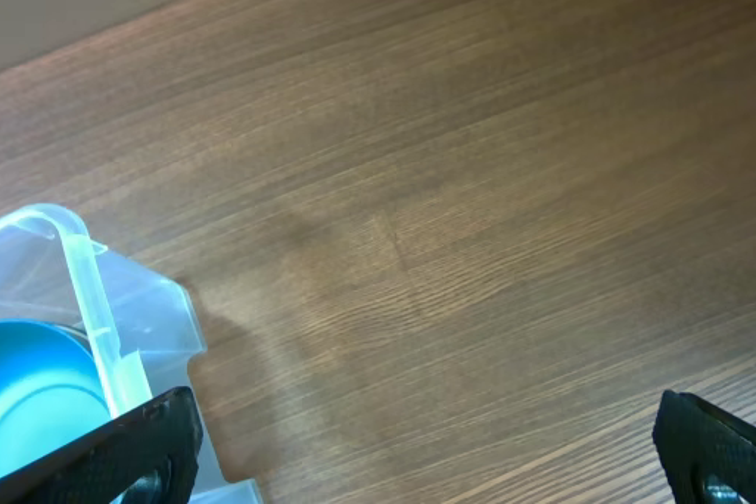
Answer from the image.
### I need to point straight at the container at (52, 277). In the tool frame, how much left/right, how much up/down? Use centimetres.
25.7 left and 8.3 down

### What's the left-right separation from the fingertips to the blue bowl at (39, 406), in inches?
11.3 left

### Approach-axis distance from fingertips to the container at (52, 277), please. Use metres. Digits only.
0.199

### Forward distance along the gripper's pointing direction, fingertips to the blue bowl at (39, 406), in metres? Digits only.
0.184

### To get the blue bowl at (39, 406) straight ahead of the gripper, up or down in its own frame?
down

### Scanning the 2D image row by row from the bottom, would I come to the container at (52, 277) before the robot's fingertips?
no

